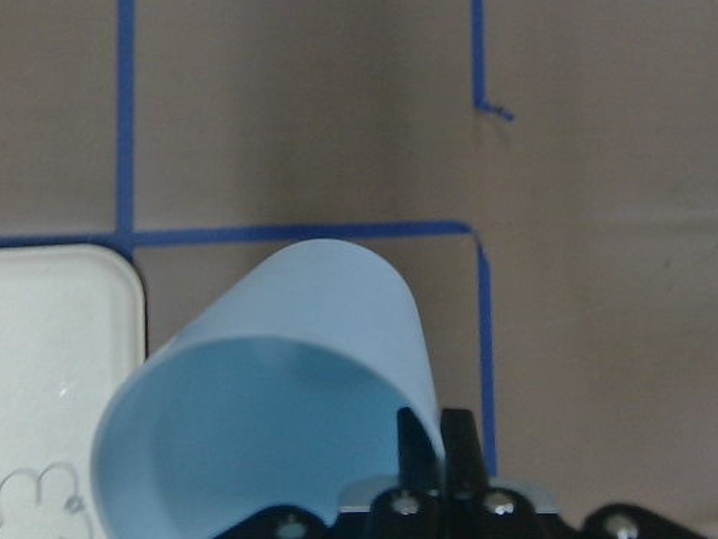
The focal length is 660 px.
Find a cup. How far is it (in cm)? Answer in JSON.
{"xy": [268, 407], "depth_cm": 19.2}
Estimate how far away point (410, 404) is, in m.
0.142
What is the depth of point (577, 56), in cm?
49.9
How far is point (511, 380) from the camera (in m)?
0.469
